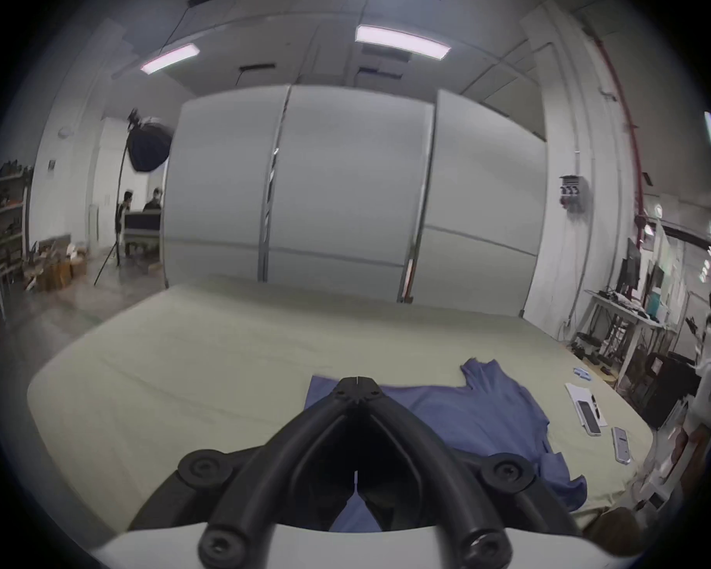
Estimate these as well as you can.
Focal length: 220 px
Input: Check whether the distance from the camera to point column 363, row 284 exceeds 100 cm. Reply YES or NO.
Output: YES.
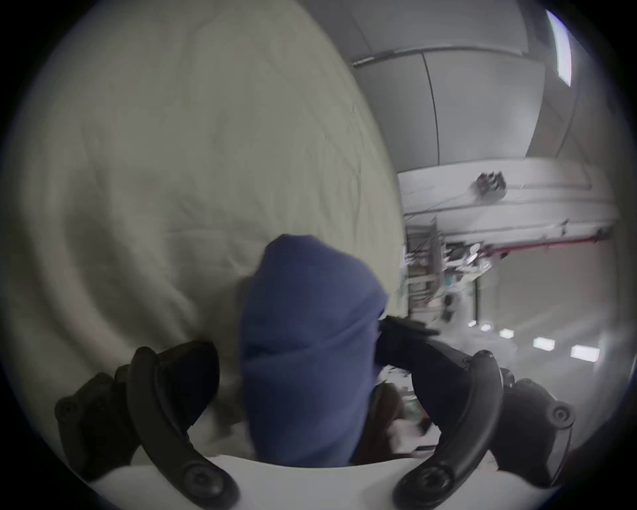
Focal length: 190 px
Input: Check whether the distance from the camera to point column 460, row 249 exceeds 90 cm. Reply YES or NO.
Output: YES.
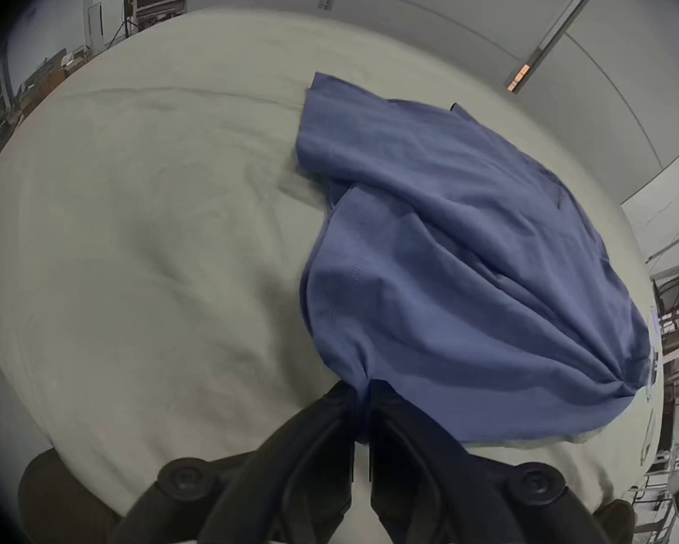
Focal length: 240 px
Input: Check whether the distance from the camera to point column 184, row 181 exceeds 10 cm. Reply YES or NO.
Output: YES.
